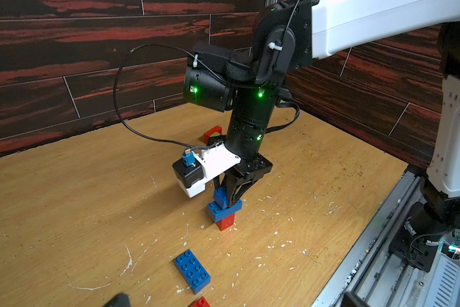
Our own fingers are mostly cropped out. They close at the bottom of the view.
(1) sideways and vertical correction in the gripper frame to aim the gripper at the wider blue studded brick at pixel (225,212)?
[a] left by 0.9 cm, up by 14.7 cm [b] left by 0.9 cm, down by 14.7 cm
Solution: [b]
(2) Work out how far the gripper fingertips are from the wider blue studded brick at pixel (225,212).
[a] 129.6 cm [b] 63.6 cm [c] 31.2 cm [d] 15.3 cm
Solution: [c]
